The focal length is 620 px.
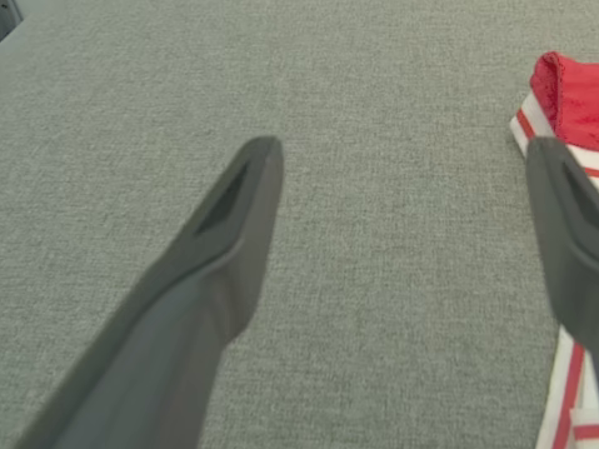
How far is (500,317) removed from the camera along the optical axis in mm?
200

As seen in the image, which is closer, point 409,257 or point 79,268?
point 409,257

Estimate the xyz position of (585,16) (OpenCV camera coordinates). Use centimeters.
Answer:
(15.0, -10.7, 29.0)

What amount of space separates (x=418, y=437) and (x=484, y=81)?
15.8 centimetres

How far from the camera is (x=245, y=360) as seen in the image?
0.681 ft

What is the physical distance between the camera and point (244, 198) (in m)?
0.089

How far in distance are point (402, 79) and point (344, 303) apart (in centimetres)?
11.8

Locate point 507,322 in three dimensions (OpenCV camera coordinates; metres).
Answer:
(0.068, 0.032, 0.198)

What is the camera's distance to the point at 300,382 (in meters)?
0.201

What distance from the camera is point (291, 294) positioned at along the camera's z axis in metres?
0.218

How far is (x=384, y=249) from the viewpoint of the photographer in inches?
8.74

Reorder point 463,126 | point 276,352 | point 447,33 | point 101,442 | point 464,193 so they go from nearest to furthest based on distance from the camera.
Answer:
1. point 101,442
2. point 276,352
3. point 464,193
4. point 463,126
5. point 447,33

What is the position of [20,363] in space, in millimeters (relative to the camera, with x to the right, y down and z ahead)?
(-90, 44, 222)

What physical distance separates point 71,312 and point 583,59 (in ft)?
0.788

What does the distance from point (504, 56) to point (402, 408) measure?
0.173 m

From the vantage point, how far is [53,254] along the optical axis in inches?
9.72

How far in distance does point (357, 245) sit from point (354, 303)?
2.3 cm

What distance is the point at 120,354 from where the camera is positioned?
0.234ft

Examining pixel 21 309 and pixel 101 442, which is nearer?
pixel 101 442

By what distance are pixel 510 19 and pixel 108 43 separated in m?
0.225

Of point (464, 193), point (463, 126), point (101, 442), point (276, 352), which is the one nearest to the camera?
point (101, 442)

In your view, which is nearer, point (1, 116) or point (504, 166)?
point (504, 166)

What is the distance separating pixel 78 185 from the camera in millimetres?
269
